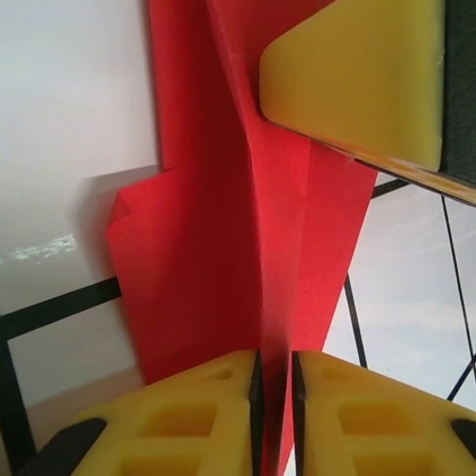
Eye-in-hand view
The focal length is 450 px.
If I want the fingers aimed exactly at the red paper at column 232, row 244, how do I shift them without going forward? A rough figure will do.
left: 1 centimetre / up: 2 centimetres

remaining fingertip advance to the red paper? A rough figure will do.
approximately 2 centimetres

